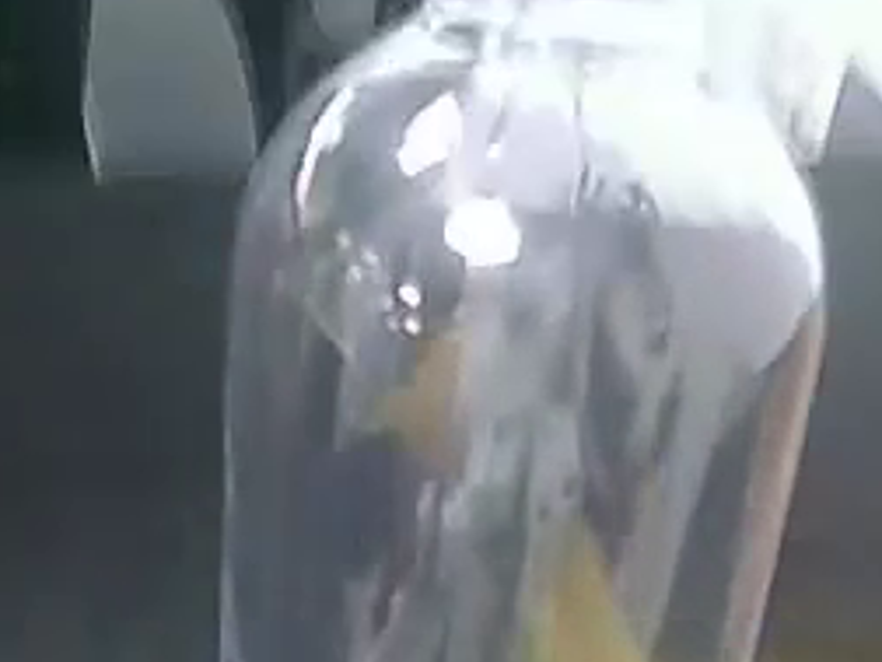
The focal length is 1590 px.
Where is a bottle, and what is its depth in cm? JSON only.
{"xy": [533, 274], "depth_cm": 10.2}
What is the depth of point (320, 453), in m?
0.110
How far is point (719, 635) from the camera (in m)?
0.117
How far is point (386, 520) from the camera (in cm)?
10.9
